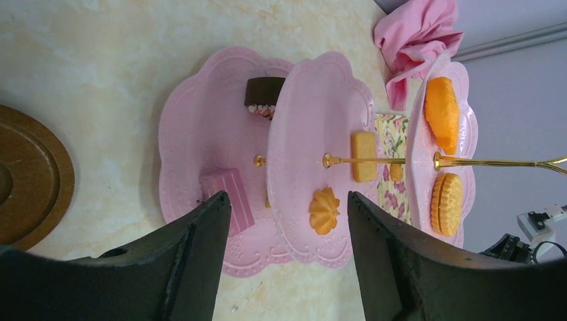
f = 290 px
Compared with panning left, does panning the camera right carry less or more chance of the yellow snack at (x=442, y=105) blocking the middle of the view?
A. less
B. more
B
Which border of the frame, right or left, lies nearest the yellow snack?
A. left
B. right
B
